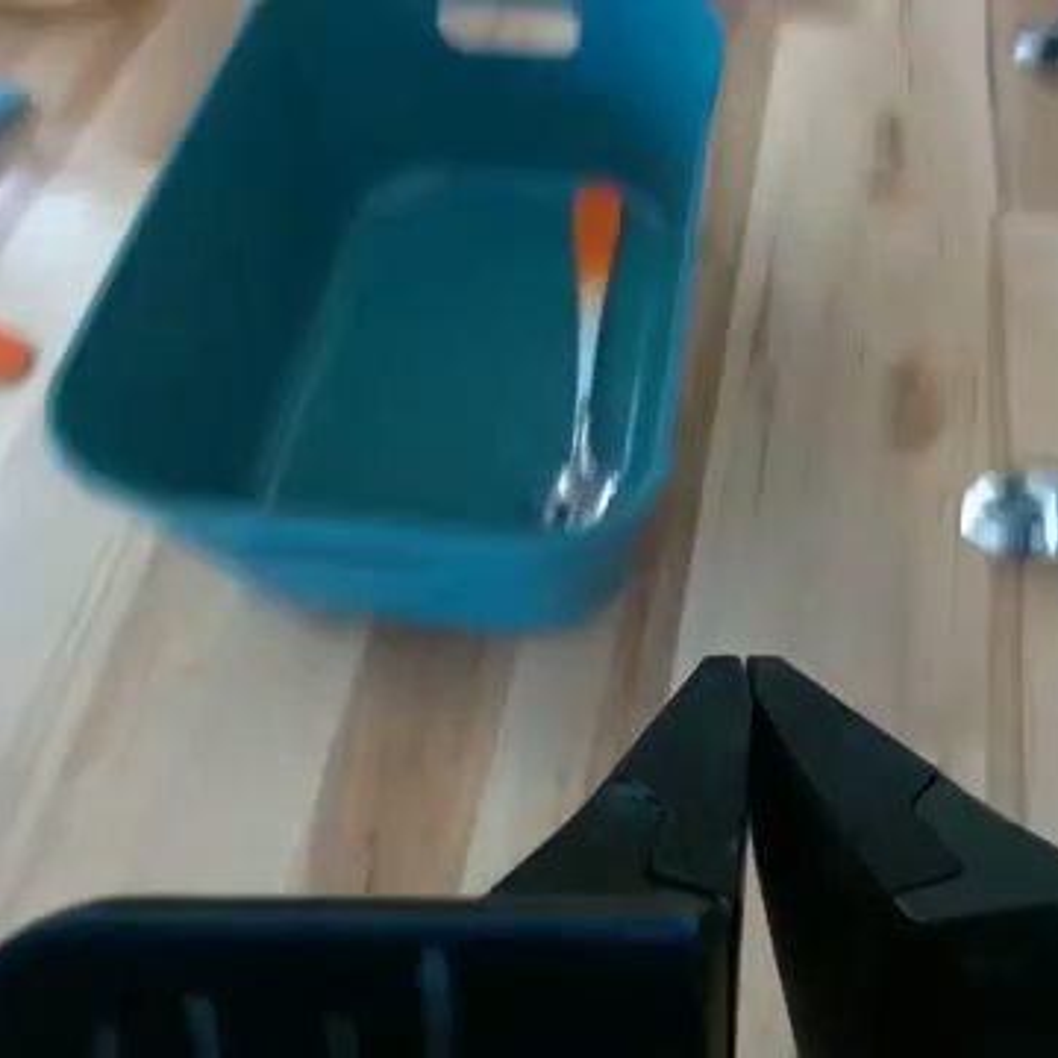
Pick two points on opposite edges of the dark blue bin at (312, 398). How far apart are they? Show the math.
Real size ≈ 16.5 cm
Edge pixels: (121, 257), (682, 326)
Size in pixels = √((682 - 121)² + (326 - 257)²) = 565 px
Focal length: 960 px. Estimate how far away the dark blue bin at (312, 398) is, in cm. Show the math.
Depth = focal length × real size / size in pixels = 960 × 16.5 / 565 = 28.0 cm
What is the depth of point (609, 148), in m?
0.336
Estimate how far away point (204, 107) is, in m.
0.264
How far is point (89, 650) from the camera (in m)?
0.269
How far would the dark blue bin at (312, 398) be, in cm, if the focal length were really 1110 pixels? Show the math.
Depth = focal length × real size / size in pixels = 1110 × 16.5 / 565 = 32.4 cm
